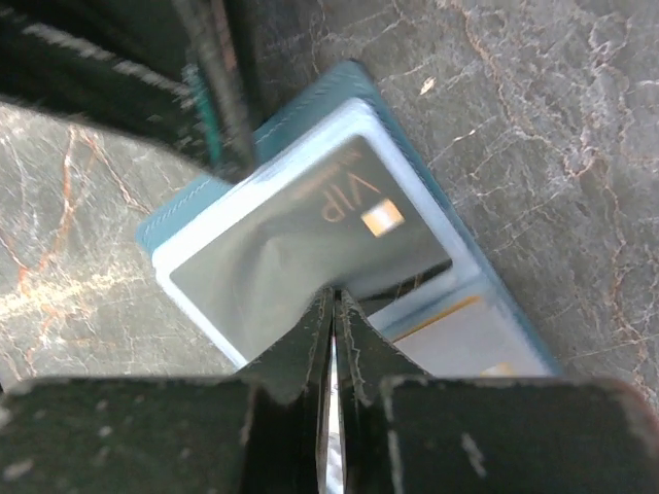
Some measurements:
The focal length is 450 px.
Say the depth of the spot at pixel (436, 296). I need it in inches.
6 in
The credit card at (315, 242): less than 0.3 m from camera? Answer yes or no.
yes
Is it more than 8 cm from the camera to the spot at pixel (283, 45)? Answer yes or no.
yes
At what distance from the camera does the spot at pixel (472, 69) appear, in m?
0.14 m
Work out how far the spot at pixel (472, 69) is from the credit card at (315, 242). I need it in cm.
7 cm
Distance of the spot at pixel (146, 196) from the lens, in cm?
17 cm
